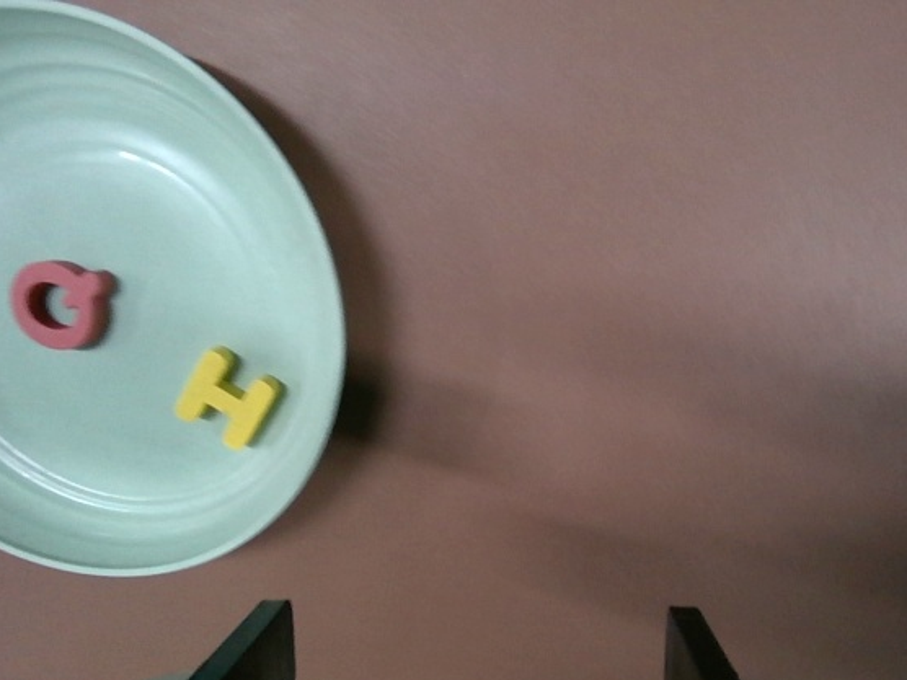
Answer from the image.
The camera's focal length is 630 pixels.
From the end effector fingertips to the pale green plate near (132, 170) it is 0.204 metres.
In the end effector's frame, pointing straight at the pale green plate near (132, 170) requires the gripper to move up.
